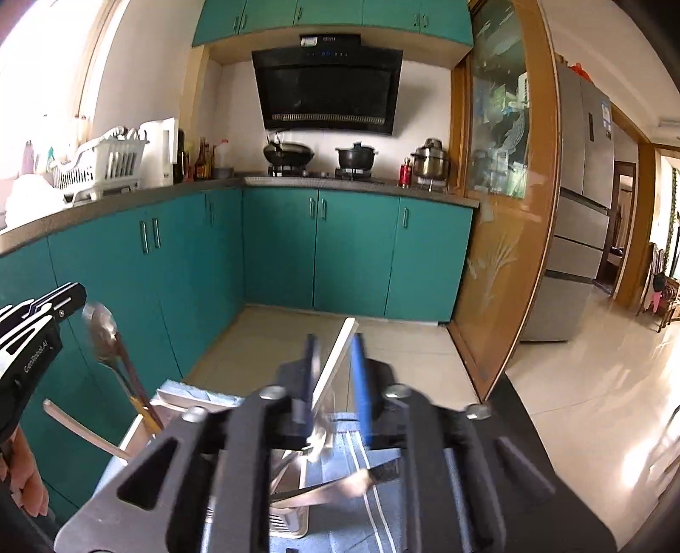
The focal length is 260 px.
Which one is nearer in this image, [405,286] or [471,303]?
[471,303]

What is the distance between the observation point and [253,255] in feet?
4.735

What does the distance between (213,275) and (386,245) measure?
0.886 metres

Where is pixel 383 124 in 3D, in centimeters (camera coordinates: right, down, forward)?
(30.7, -100.3, 150.3)

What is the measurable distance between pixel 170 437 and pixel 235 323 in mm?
1442

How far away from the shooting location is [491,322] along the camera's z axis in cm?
103.5

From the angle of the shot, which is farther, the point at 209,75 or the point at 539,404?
the point at 209,75

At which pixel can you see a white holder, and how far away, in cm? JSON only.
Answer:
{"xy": [179, 402], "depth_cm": 17.4}

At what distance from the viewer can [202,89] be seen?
1274 millimetres

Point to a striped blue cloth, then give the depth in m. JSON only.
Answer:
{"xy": [383, 489], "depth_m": 0.239}

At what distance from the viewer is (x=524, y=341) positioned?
135.8 centimetres

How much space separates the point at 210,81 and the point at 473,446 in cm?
217.8

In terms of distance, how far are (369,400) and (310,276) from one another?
140.3 centimetres

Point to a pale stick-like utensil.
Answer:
(336, 366)

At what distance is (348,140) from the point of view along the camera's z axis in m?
1.630

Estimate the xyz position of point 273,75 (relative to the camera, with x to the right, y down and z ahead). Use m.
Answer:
(-0.398, -1.254, 1.244)

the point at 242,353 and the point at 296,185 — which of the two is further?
the point at 296,185

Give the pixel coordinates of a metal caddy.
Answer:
(289, 520)

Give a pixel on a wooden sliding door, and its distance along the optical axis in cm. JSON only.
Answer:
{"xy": [506, 213], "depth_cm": 97.2}

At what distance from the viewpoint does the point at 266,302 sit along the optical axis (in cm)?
154.9

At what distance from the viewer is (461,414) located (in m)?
0.070

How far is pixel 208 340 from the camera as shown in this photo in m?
1.103
